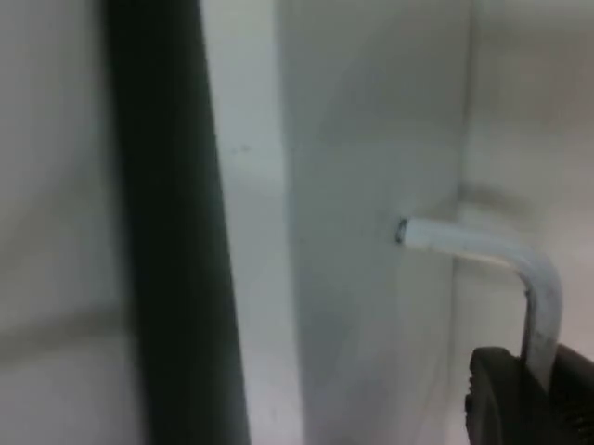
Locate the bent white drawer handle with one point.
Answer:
[520, 263]

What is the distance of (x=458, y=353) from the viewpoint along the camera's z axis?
0.228m

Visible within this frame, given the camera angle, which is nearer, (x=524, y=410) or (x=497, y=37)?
(x=524, y=410)

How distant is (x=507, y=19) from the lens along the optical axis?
126 mm

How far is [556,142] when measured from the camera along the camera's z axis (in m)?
0.129

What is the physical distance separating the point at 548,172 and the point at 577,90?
0.019m

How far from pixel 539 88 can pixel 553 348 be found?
0.057 meters

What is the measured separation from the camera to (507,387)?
98 mm

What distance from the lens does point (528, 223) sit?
13.9 cm

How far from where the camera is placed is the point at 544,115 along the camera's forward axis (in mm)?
129

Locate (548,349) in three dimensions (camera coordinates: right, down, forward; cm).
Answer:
(4.7, 2.2, 11.0)

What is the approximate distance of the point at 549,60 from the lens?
0.124 m

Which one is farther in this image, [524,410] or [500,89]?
[500,89]

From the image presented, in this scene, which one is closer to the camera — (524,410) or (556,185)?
(524,410)

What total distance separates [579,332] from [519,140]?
0.050 m

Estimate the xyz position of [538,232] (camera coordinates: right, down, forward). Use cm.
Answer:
(5.8, 0.0, 13.9)

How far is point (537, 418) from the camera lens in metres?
0.089
